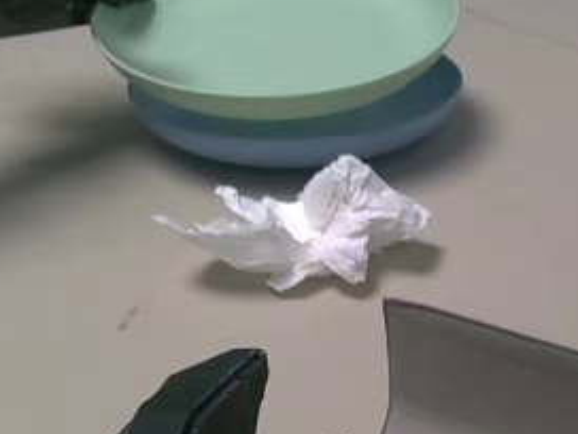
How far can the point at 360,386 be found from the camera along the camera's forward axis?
27.9 centimetres

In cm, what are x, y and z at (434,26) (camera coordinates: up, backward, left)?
(10.3, -46.3, -8.1)

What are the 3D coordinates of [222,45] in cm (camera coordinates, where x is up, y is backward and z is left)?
(9.5, -49.2, 3.5)

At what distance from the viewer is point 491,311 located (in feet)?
1.030

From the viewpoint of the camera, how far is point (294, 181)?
0.423 metres

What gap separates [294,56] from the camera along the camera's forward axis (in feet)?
1.573

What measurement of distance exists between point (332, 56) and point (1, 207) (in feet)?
0.629

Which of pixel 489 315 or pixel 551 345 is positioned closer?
pixel 551 345

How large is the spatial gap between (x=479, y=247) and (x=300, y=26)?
0.203m

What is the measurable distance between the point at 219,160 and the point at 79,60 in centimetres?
20.5

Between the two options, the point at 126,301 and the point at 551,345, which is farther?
the point at 126,301

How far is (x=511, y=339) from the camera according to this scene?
8.76 inches

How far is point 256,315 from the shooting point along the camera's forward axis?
0.318 m

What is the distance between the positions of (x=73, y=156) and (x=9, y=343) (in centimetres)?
16.5

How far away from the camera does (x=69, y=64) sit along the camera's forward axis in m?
0.593

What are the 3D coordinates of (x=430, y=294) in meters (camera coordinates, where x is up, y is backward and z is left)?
(-0.031, -0.327, -0.056)

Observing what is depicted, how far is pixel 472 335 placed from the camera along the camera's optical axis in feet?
0.749

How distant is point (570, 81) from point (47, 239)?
34.7 cm

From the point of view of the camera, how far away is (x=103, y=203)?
1.331 ft

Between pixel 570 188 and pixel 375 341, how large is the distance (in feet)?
0.529
